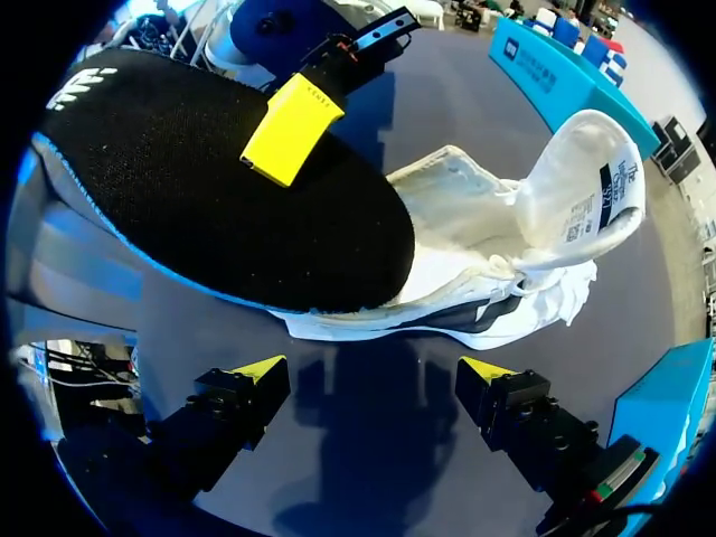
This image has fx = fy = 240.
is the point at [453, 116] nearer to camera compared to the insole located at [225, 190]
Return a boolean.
False
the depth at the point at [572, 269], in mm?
102 millimetres
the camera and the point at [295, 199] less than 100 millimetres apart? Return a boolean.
True
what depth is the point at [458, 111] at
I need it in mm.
265 millimetres
